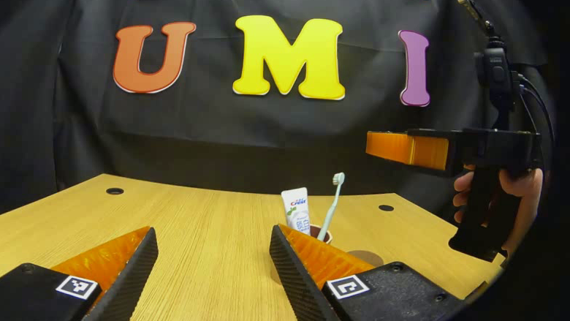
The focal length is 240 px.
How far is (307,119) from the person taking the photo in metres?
0.704

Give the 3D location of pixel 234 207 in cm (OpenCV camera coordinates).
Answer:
(-11.9, 13.4, 56.2)

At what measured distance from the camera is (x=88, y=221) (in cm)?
31.7

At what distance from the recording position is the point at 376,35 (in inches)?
26.72

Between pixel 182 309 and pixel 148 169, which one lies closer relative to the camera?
pixel 182 309

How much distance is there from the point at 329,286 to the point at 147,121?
0.714 metres

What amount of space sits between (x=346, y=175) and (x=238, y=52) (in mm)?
562

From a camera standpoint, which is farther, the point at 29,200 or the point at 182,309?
the point at 29,200

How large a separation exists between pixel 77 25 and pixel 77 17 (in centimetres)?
4.8

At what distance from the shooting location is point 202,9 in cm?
57.2

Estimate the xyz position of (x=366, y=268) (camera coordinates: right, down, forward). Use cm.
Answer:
(4.4, 5.9, 9.9)

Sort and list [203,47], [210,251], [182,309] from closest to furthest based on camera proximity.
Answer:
[182,309] < [210,251] < [203,47]

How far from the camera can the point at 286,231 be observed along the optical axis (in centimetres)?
14.7

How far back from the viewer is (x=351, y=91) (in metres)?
0.710

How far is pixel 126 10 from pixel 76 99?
414mm

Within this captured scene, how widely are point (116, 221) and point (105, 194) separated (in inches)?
6.39

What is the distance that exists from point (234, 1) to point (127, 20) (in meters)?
0.385

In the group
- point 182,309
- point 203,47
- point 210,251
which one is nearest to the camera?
point 182,309

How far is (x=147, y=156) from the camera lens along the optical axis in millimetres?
640

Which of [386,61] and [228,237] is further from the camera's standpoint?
[386,61]

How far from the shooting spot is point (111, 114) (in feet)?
1.905

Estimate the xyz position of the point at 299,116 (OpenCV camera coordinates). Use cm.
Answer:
(4.9, -14.8, 69.8)

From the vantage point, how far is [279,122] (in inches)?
27.20
